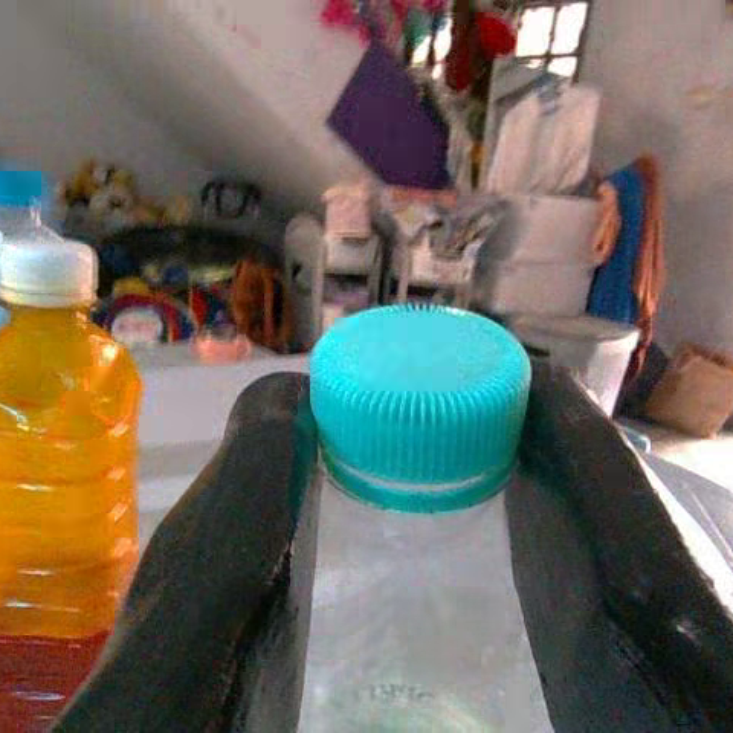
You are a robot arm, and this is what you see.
Prompt: How wide is the cap near 420,402, so I know how far to open the claw?
Response: ~1.1 in

Prompt: From the camera, how far is the cap near 420,402?
Response: ~2.9 in

